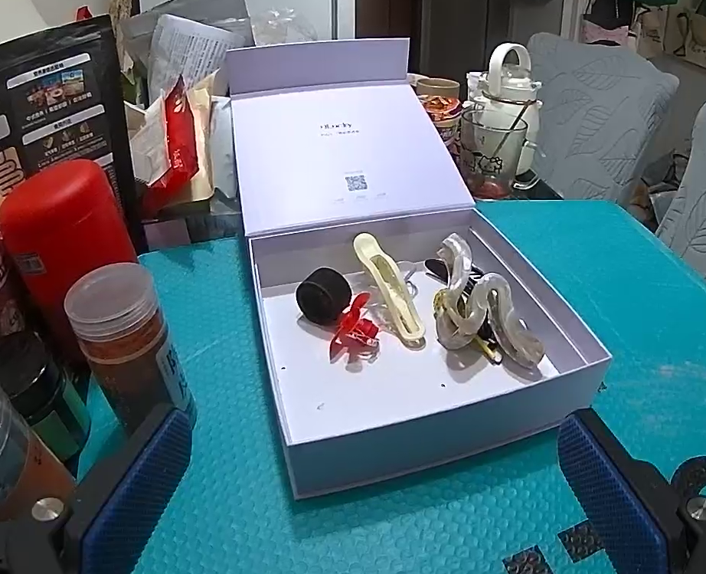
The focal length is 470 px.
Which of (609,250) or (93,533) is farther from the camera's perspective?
(609,250)

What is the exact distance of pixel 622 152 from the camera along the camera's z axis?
28.16 inches

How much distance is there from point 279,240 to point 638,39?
2040 mm

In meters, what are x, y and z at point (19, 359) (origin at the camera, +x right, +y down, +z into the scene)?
(-0.229, 0.051, 0.261)

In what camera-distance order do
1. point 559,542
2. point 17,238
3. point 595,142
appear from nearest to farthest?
1. point 559,542
2. point 17,238
3. point 595,142

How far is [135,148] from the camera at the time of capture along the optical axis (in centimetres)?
44.8

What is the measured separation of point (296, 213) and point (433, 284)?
144 millimetres

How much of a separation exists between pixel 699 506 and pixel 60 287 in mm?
377

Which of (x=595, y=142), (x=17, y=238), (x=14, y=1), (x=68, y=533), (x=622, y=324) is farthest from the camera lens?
(x=595, y=142)

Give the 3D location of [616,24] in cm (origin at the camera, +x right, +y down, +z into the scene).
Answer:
(110.8, -110.8, 152.8)

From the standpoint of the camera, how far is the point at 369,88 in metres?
0.54

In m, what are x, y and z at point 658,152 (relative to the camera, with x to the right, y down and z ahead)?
(1.375, -0.598, 1.729)

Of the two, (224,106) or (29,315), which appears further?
(224,106)

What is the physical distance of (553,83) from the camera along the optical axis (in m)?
0.90

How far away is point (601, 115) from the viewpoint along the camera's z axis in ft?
2.53

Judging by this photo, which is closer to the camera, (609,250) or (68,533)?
(68,533)

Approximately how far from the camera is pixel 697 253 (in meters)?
0.52

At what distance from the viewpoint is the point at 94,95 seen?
1.192ft

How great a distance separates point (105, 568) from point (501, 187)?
0.60 metres

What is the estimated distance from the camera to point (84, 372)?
35.1 cm

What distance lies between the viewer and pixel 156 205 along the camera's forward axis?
0.45 meters

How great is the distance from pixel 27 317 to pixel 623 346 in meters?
0.51

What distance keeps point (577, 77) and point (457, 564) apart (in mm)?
952
